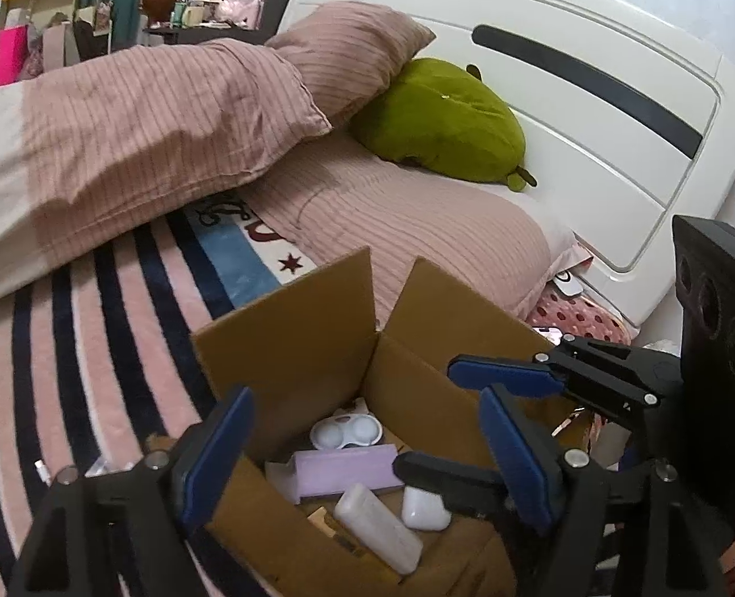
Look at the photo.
[INFO] distance pixel (393, 121) to pixel (427, 136) (millimeters): 68
[INFO] true distance pixel (579, 71) to pixel (282, 234) (millimeters): 635
[INFO] pixel (393, 121) depth estimate (millimeters): 559
[INFO] estimated depth of pixel (494, 129) (millimeters): 522
